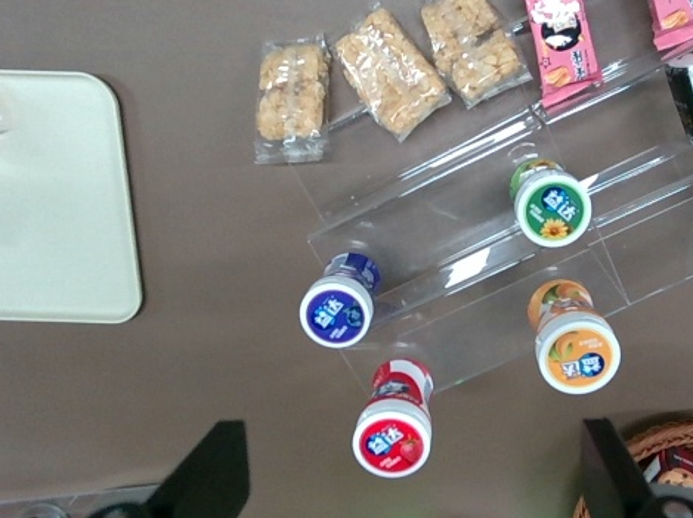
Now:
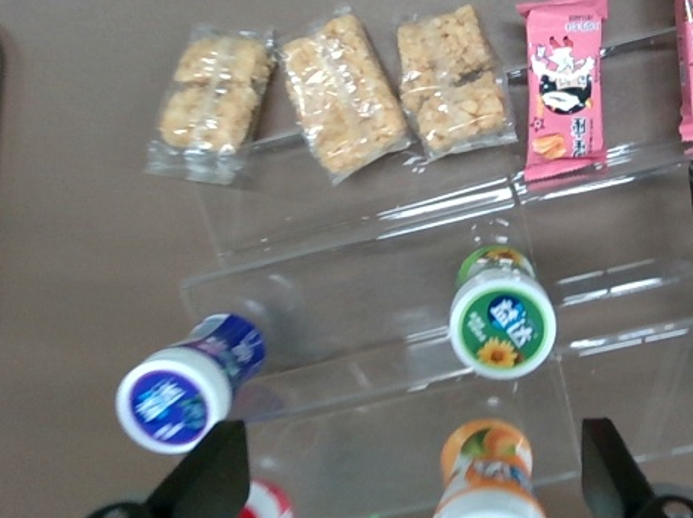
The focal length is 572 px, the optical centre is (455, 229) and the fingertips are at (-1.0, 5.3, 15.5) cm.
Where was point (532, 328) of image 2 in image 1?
[575, 206]
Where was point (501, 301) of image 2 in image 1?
[549, 192]
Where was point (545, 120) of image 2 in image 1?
[551, 57]
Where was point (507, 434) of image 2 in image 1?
[571, 285]
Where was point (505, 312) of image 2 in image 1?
[554, 199]
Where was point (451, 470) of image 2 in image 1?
[538, 315]
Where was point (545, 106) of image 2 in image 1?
[549, 47]
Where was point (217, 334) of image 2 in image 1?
[348, 265]
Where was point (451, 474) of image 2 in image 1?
[539, 317]
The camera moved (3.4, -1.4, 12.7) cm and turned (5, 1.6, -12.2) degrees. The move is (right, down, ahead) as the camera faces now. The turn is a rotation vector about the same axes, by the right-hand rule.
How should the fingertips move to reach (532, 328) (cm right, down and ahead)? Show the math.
In image 1: (575, 206)
Lens distortion: small
Without the rotation = (575, 206) rotated by (-5, -1.6, 12.2) degrees = (556, 280)
Parallax in y = 280 - 328 = -48 px
Pixels from centre = 280 - 229 = 51 px
Depth = (focal length × move down - pixels from centre × move ahead) / parallax = (572 × (-1.4) - 51 × 12.7) / (-48) = (-800.8 - 647.7) / (-48) = -1448.5 / (-48) = 30.2 cm
Right of the camera = (x - centre x) × depth / focal length = (532 - 455) × 30.2 / 572 = 4.1 cm
Down from the camera = (y - centre y) × depth / focal length = (328 - 229) × 30.2 / 572 = 5.2 cm
From the fingertips = (right, down, depth) - fingertips = (4.1, 5.2, 30.2) - (-1.0, 5.3, 15.5) = (5.1, -0.1, 14.7) cm
Is that point where the fingertips would close? no
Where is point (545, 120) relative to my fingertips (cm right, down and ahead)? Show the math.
In image 1: (551, 57)
Lens distortion: small
Without the rotation = (551, 57) rotated by (-5, -1.6, 12.2) degrees = (561, 132)
Parallax in x = 561 - 545 = 16 px
Pixels from centre = 561 - 455 = 106 px
Depth = (focal length × move right - pixels from centre × move ahead) / parallax = (572 × 3.4 - 106 × 12.7) / 16 = (1944.8 - 1346.2) / 16 = 598.6 / 16 = 37.4 cm
Right of the camera = (x - centre x) × depth / focal length = (545 - 455) × 37.4 / 572 = 5.9 cm
Down from the camera = (y - centre y) × depth / focal length = (120 - 229) × 37.4 / 572 = -7.1 cm
From the fingertips = (right, down, depth) - fingertips = (5.9, -7.1, 37.4) - (-1.0, 5.3, 15.5) = (6.9, -12.4, 21.9) cm
Is that point where the fingertips would close? no
